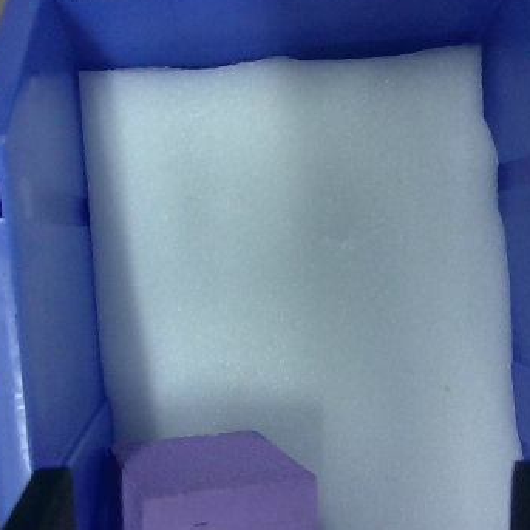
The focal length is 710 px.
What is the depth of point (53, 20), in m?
0.262
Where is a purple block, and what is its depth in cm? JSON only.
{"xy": [215, 518], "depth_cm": 23.0}
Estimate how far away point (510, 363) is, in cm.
30.1
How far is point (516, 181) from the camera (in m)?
0.289
